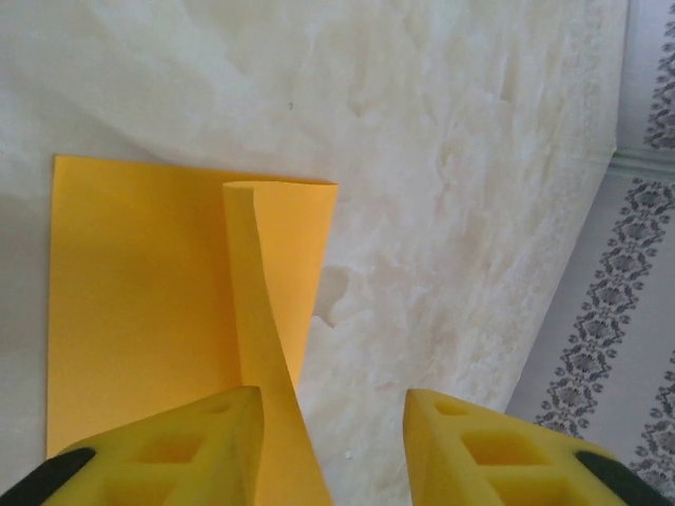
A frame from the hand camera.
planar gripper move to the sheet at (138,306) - 5.4 centimetres to the left / 0.9 centimetres up
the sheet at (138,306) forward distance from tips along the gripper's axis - 2.7 centimetres
